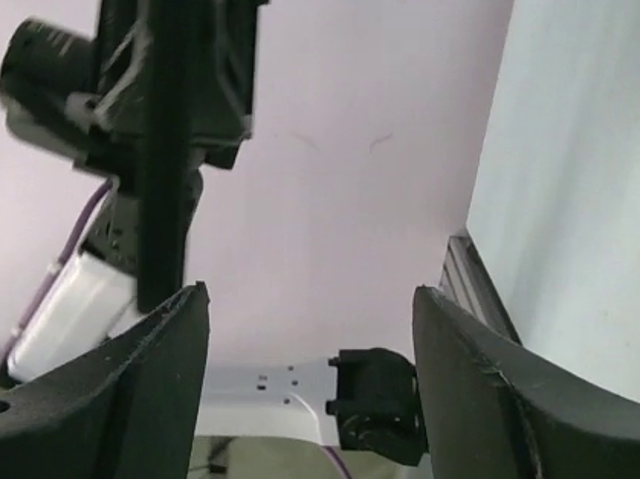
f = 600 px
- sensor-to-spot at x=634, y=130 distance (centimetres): 36.3
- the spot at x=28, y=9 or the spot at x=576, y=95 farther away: spot at x=28, y=9
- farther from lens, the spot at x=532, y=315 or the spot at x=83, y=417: spot at x=532, y=315
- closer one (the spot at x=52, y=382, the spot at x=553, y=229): spot at x=52, y=382
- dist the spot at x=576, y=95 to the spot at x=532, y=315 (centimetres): 18.0
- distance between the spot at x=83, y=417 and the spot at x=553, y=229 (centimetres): 45.4
